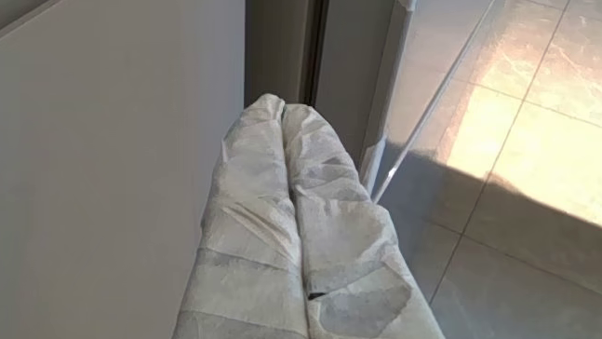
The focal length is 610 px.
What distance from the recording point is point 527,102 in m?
1.94

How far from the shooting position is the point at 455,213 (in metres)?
1.67

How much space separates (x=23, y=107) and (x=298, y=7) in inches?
10.21

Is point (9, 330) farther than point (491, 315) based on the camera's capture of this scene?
No

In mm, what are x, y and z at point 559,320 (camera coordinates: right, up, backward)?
(599, -352, -1502)

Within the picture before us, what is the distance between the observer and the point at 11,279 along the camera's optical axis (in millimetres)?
272

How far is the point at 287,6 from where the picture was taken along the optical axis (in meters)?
0.45

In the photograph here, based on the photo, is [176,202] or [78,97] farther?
[176,202]

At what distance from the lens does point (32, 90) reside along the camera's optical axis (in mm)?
232

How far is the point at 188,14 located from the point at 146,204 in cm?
11.4

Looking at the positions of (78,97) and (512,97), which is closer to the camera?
(78,97)

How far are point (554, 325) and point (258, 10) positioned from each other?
1300mm

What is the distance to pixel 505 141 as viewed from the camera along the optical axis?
1837 millimetres

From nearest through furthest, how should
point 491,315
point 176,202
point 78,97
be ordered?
point 78,97 < point 176,202 < point 491,315

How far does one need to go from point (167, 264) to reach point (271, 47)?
189 millimetres

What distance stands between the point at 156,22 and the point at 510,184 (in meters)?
1.59

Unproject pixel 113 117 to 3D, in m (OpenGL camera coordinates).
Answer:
(-0.090, 0.025, -0.285)

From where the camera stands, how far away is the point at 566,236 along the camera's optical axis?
5.409 ft

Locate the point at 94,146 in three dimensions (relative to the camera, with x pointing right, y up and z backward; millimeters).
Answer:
(-99, 11, -281)

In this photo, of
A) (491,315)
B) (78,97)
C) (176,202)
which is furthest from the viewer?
(491,315)

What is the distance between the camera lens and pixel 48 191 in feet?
0.88

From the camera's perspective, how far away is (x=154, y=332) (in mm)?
437

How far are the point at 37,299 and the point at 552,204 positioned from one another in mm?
1624
